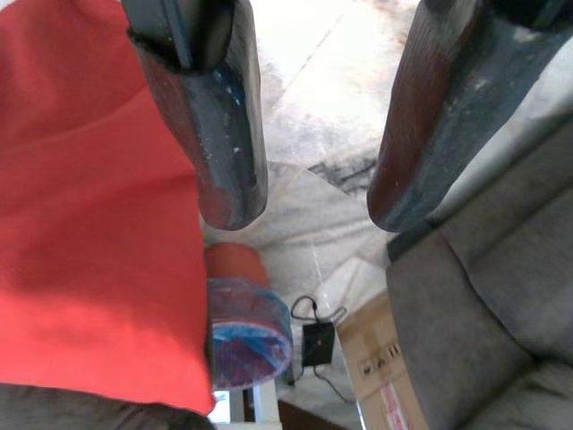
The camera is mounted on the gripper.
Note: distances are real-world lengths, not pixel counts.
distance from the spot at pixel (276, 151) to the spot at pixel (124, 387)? Roughly 54.5 centimeters in a straight line.
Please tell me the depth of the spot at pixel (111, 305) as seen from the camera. The depth is 27.5 centimeters.
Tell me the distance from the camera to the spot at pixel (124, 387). Estimated at 28.6 centimeters.
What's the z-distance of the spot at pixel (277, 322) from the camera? Maybe 72.2 centimeters.
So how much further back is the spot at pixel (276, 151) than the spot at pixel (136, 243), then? Around 41.7 centimeters deeper.
